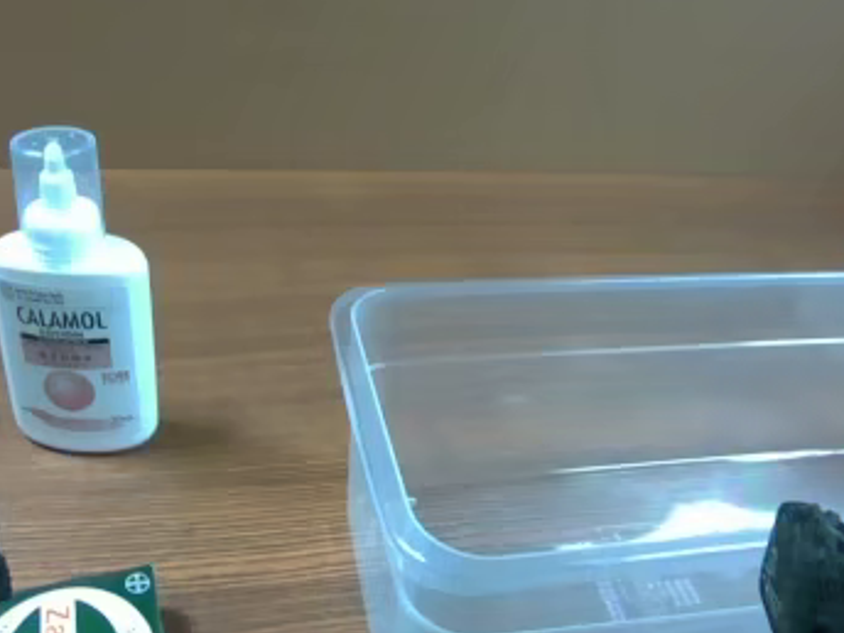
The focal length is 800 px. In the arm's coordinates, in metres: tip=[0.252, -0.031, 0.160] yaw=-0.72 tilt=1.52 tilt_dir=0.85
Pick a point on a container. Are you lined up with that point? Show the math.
Container: pixel (599, 418)
Where the gripper would land if lowered vertically: below the picture
Gap right in the picture ≈ 0.107 m
Gap up in the picture ≈ 0.204 m
Picture right, in the arm's axes = (cos(yaw), sin(yaw)) = (cos(-0.72), sin(-0.72)) = (0.752, -0.659)
Picture up, in the arm's axes = (-sin(yaw), cos(yaw)) = (0.659, 0.752)
Move = gap right × picture right + gap up × picture up = 0.107 × (0.752, -0.659) + 0.204 × (0.659, 0.752) = (0.215, 0.083) m
Target = tip + move = (0.252, -0.031) + (0.215, 0.083) = (0.467, 0.052) m
Length of the move = √(0.215² + 0.083²) = 0.230 m
Lined up (within 0.02 m)? 0.230 ≥ 0.02, so no
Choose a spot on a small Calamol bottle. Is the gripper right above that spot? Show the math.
Small Calamol bottle: pixel (67, 271)
Where the gripper would land if lowered vertically: below the picture
Gap right in the picture ≈ -0.112 m
Gap up in the picture ≈ 0.188 m
Picture right, in the arm's axes = (cos(yaw), sin(yaw)) = (cos(-0.72), sin(-0.72)) = (0.752, -0.659)
Picture up, in the arm's axes = (-sin(yaw), cos(yaw)) = (0.659, 0.752)
Move = gap right × picture right + gap up × picture up = -0.112 × (0.752, -0.659) + 0.188 × (0.659, 0.752) = (0.040, 0.215) m
Target = tip + move = (0.252, -0.031) + (0.040, 0.215) = (0.292, 0.184) m
Length of the move = √(0.040² + 0.215²) = 0.219 m
Lined up (within 0.02 m)? 0.219 ≥ 0.02, so no
